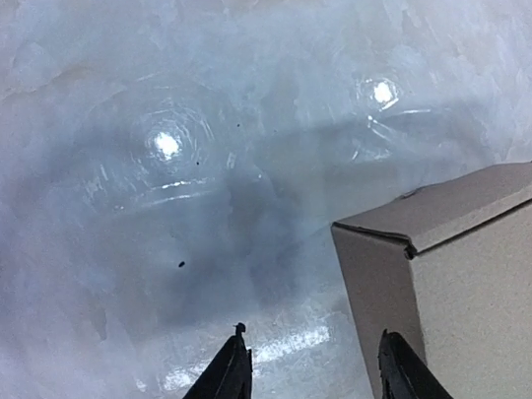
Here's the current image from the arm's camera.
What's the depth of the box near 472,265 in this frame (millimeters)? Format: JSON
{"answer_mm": 96}
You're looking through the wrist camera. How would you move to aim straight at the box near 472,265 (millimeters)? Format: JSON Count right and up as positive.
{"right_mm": 48, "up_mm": 21}
